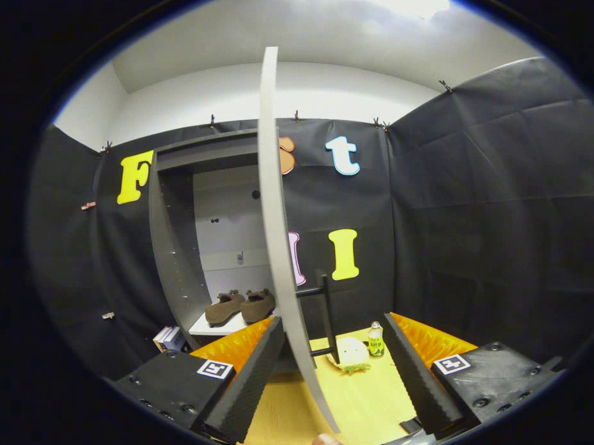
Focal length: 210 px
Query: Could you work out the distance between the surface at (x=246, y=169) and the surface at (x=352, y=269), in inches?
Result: It's about 28.4 inches.
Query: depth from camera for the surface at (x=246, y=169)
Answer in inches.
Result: Around 31.8 inches.
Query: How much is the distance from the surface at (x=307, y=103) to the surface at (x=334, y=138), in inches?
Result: ~13.6 inches
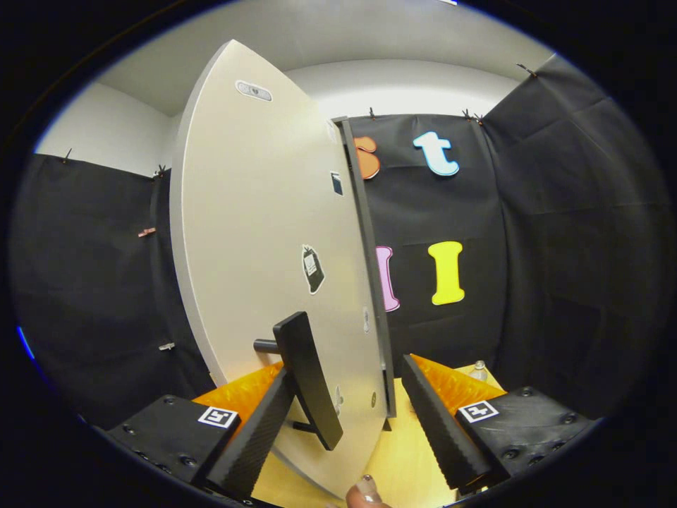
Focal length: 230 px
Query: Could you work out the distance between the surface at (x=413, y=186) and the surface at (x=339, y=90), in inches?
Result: It's about 30.8 inches.
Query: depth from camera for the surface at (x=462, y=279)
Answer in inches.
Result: Around 34.3 inches.
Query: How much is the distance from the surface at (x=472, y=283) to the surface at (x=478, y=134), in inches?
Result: ~32.9 inches
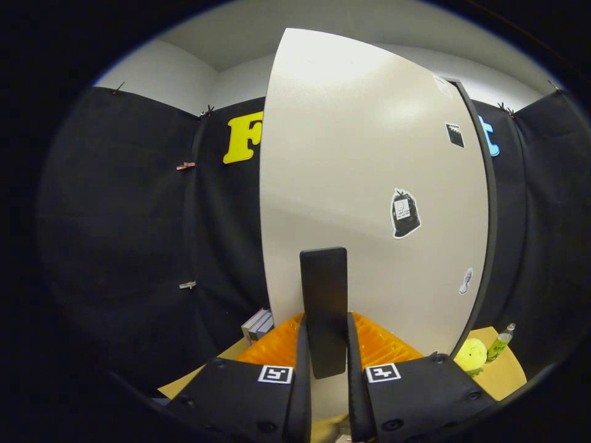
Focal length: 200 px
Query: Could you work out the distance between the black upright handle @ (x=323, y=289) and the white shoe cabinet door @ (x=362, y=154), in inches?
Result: It's about 5.2 inches.
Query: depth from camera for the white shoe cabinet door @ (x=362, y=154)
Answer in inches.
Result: Around 6.4 inches.
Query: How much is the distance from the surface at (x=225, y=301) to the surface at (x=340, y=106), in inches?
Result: ~39.6 inches
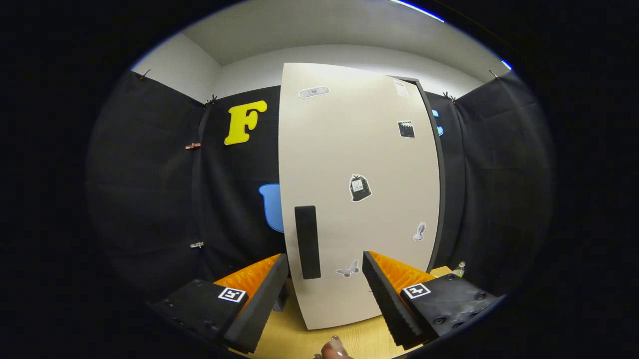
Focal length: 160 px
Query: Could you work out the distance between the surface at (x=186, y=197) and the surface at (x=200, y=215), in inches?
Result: It's about 6.2 inches.
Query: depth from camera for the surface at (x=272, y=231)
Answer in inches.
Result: Around 31.2 inches.
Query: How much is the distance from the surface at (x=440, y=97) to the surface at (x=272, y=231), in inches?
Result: ~55.6 inches
